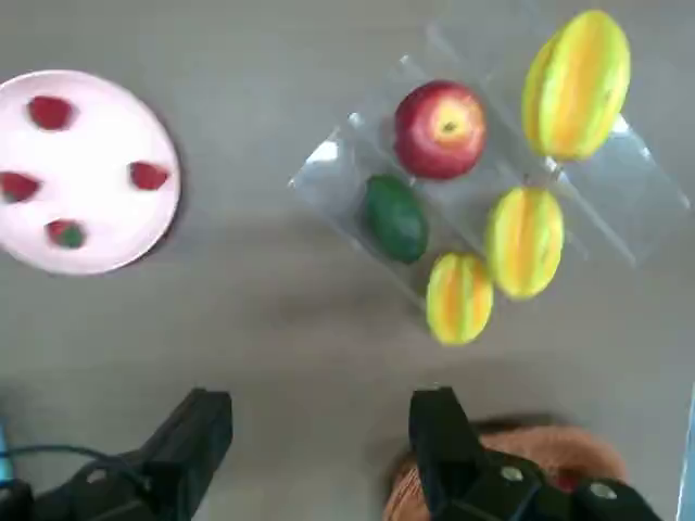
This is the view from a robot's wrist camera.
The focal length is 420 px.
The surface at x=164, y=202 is 1.5cm above the table.
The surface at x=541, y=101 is 19.3cm above the table.
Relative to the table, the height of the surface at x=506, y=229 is 13.5cm.
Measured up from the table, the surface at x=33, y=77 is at 1.9cm.
